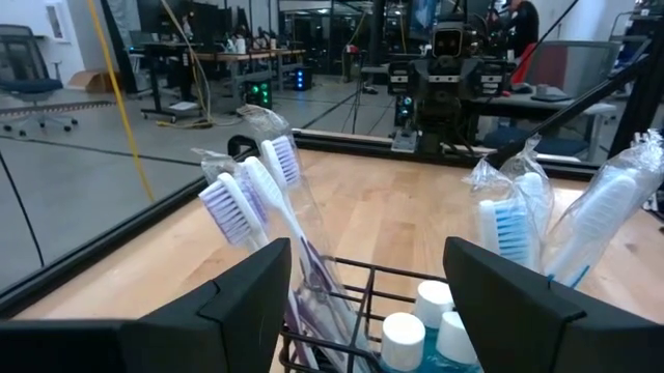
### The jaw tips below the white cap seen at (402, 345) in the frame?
No.

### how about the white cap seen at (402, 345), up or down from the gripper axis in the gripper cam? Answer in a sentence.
Pointing the TCP at the white cap seen at (402, 345) means moving it in the image down.

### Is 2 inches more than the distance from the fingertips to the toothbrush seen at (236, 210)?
no

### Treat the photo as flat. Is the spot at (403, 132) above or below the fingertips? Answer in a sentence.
The spot at (403, 132) appears above the fingertips in the photo.

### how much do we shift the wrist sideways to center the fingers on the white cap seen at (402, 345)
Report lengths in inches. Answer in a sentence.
With respect to the gripper tips, the lateral displacement of the white cap seen at (402, 345) is 1.0 inches to the right.

